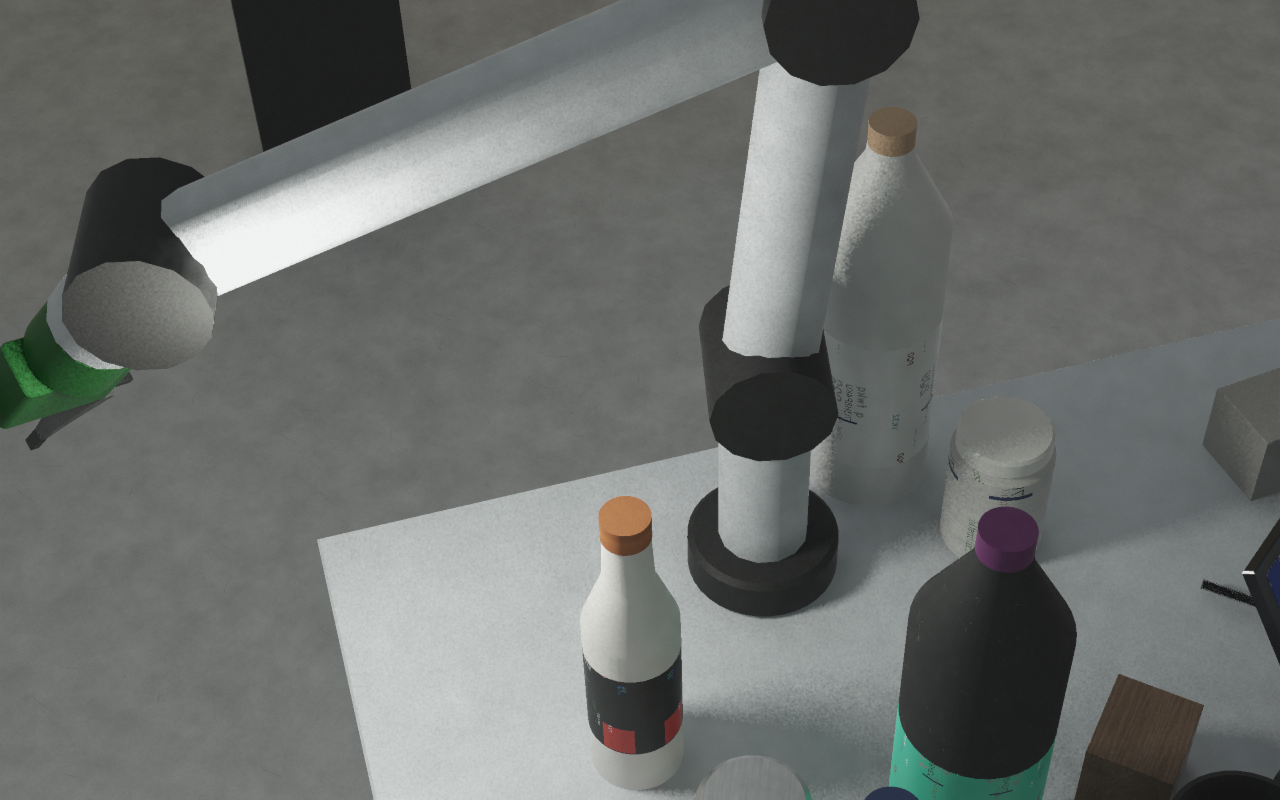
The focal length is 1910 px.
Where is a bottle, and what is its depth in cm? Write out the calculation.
Location: (632, 655)
Edge pixels: (582, 644), (680, 641)
Size in the image = sqrt((680 - 582)^2 + (644 - 641)^2) = 98 px
Real size ≈ 5.8 cm
Distance = focal length * real size / size in the image = 1910 * 5.8 / 98 = 113.0 cm
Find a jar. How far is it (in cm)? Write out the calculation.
Location: (996, 467)
Edge pixels: (947, 472), (1050, 485)
Size in the image = sqrt((1050 - 947)^2 + (485 - 472)^2) = 104 px
Real size ≈ 6.9 cm
Distance = focal length * real size / size in the image = 1910 * 6.9 / 104 = 126.7 cm
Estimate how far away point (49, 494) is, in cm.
254.3
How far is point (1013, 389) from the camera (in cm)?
145.4
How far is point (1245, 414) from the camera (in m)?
1.34
